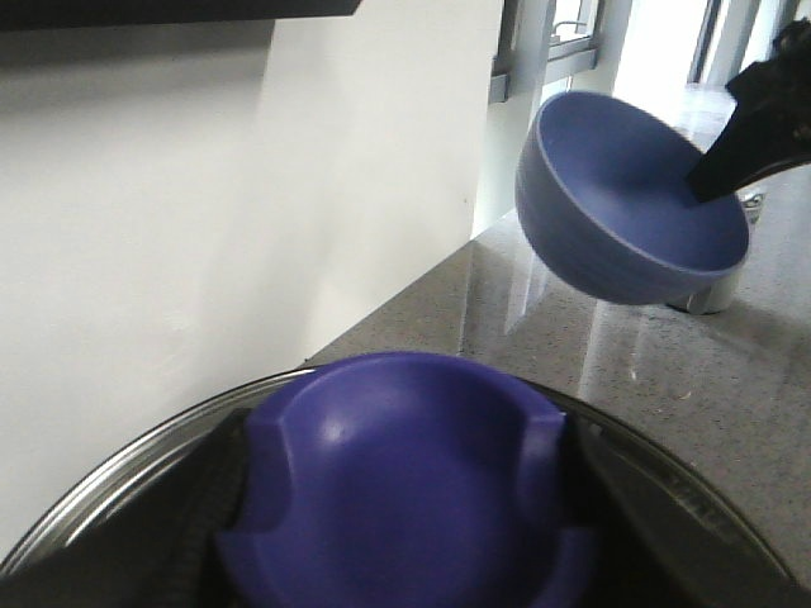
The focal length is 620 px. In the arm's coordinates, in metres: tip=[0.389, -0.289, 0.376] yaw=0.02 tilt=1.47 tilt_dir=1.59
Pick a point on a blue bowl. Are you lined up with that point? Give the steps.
Blue bowl: at (612, 215)
Going straight down, the gripper lands at: (404, 455)
Gap right in the image ≈ 0.145 m
Gap up in the image ≈ 0.304 m
Image right, in the arm's axes = (cos(yaw), sin(yaw)) = (cos(0.02), sin(0.02)) = (1.000, 0.020)
Image up, in the arm's axes = (-sin(yaw), cos(yaw)) = (-0.020, 1.000)
Move = gap right × image right + gap up × image up = 0.145 × (1.000, 0.020) + 0.304 × (-0.020, 1.000) = (0.139, 0.307) m
New position = tip + move = (0.389, -0.289) + (0.139, 0.307) = (0.528, 0.018) m
Length of the move = √(0.139² + 0.307²) = 0.337 m
Lined up (within 0.02 m)? 0.337 ≥ 0.02, so no
